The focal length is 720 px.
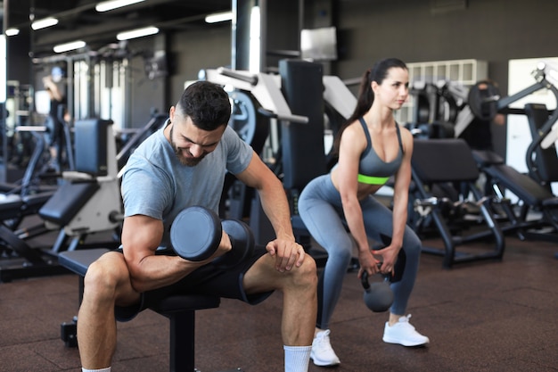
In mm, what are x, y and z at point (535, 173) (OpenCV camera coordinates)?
(2050, -100, 5777)

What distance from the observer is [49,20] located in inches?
590

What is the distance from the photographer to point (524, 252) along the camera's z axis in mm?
5348

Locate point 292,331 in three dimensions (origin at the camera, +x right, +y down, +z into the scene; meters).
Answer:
(0.04, 0.40, 2.01)

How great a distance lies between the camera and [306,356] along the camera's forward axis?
2.01m

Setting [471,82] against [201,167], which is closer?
[201,167]

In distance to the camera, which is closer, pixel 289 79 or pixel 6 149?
pixel 289 79

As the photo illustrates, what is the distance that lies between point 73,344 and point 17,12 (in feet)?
23.2

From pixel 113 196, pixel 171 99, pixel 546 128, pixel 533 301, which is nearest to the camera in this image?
pixel 533 301

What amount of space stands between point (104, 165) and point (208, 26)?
9.63m

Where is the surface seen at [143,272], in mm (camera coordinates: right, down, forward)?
(-348, 221, 1848)

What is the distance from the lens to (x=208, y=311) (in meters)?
3.39

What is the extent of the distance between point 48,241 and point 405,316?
11.2 ft

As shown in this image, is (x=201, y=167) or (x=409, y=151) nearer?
(x=201, y=167)

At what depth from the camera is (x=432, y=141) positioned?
505 cm

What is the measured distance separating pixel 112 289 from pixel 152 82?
43.6 ft

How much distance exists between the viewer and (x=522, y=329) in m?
3.12

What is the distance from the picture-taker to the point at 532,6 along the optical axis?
27.9 feet

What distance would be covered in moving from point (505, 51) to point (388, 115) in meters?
6.68

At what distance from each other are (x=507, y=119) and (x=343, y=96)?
4928mm

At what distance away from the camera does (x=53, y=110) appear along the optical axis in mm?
7969

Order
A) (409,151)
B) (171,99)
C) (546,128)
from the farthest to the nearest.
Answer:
(171,99) > (546,128) > (409,151)

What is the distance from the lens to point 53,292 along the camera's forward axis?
3770 mm
